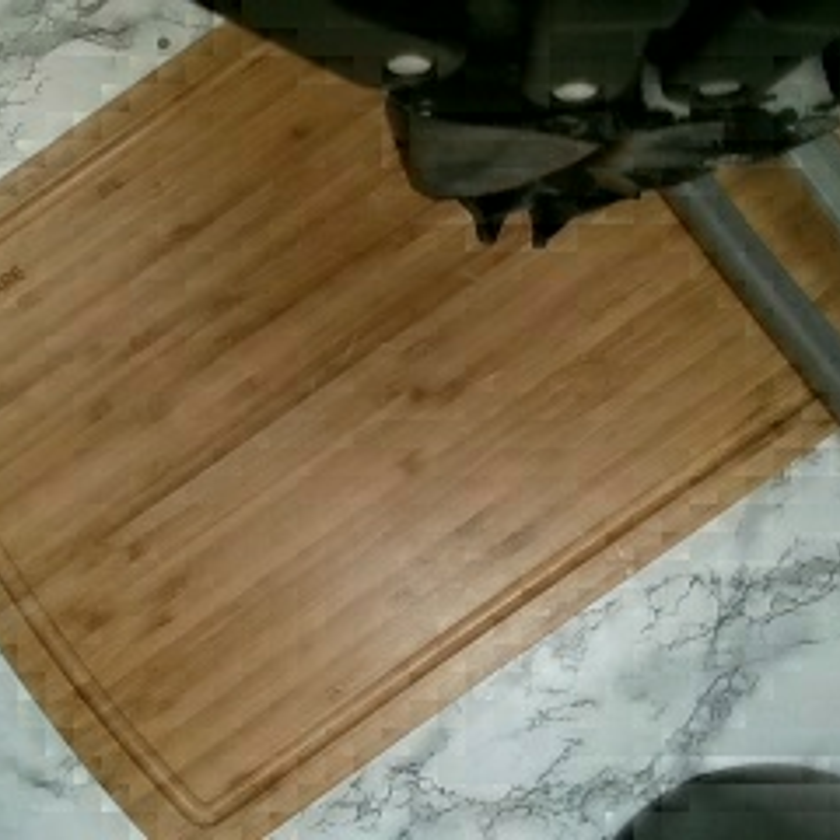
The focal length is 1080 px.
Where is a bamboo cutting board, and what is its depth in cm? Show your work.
Pixel: (299, 439)
Opposite edges: (112, 106), (504, 661)
Size in the image = √((504 − 112)² + (661 − 106)²) = 679 px
Actual size ≈ 29.2 cm
Distance = focal length × actual size / size in the image = 1080 × 29.2 / 679 = 46.4 cm
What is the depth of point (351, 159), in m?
0.465
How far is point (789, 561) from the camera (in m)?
0.448
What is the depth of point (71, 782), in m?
0.455
